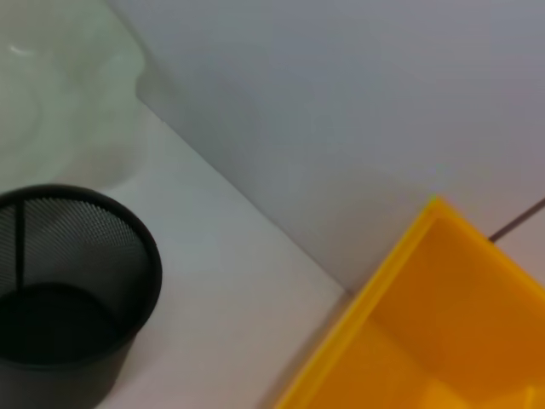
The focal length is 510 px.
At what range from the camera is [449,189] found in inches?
11.38

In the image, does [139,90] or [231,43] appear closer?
[231,43]

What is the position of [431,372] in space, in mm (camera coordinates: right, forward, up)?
(106, 359, -116)

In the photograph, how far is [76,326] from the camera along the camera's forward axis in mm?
287

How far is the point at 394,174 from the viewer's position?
1.005 feet

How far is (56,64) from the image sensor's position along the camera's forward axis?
0.385m

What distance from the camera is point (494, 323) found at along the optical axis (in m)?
0.304

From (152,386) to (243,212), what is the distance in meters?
0.141

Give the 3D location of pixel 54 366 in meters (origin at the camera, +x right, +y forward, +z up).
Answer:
(-0.079, 0.186, -0.057)

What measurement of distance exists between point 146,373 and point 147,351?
13 mm

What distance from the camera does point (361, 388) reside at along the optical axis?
33.8 cm

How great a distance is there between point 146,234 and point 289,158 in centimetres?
14.5

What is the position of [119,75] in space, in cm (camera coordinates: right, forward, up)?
(-11.0, 36.0, 9.0)

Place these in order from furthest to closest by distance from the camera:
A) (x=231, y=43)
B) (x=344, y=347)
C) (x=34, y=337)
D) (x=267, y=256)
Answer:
(x=267, y=256) > (x=231, y=43) > (x=34, y=337) > (x=344, y=347)

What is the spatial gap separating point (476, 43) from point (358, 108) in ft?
0.245

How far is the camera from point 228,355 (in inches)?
12.62

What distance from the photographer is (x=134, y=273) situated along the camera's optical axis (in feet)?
0.806

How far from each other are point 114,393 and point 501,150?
0.241 meters

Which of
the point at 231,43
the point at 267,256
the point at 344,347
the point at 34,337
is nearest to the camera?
the point at 344,347

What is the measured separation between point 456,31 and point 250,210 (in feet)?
0.649

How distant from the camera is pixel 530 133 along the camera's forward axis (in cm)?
24.9

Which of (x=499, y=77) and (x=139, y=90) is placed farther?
(x=139, y=90)

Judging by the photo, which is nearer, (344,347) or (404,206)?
(344,347)
